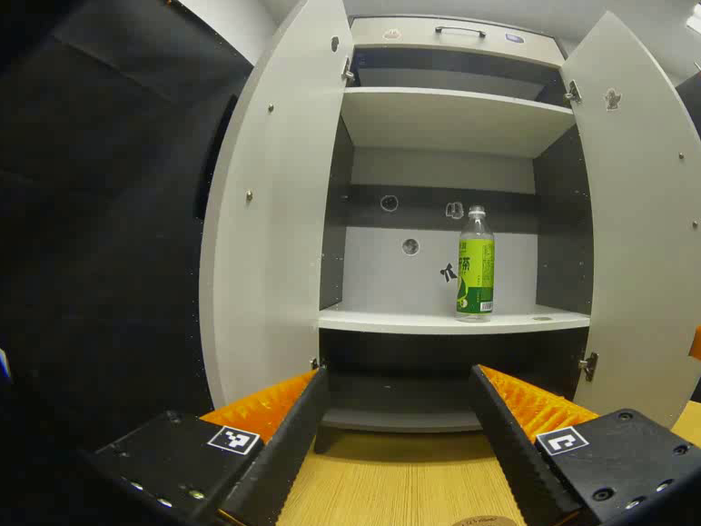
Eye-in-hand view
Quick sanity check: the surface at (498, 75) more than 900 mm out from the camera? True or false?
False.
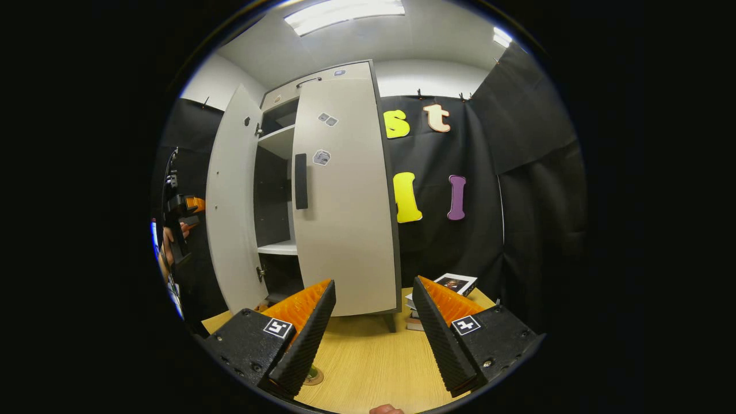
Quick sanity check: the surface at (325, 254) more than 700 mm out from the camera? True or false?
False.
